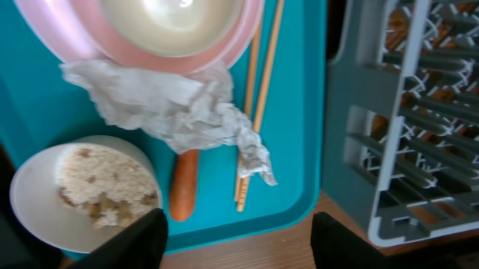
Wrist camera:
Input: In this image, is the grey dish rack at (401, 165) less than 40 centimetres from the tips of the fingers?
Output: yes
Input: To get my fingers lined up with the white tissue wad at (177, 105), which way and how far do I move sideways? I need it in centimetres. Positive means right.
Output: -4.9
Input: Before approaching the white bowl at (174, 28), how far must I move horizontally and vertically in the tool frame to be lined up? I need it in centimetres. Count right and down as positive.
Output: [-5.8, -6.3]
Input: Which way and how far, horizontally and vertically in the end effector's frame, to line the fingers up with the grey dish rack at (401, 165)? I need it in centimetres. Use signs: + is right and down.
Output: [16.7, 6.5]
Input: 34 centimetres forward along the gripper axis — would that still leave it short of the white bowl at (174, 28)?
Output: no
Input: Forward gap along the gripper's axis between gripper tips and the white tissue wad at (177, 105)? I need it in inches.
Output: 4.3
